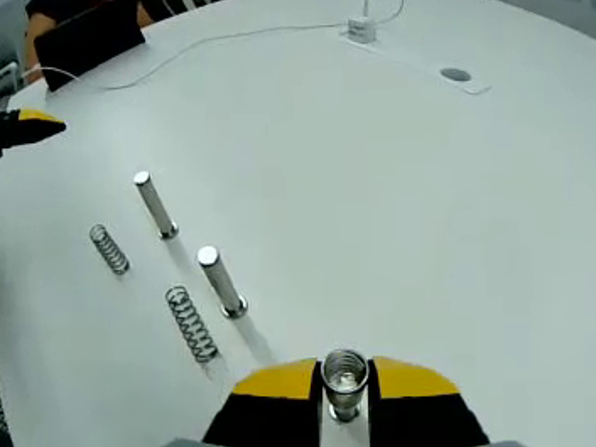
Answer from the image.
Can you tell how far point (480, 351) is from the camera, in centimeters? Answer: 18 cm
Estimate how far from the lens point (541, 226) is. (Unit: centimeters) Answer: 23 cm
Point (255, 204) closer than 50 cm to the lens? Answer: yes
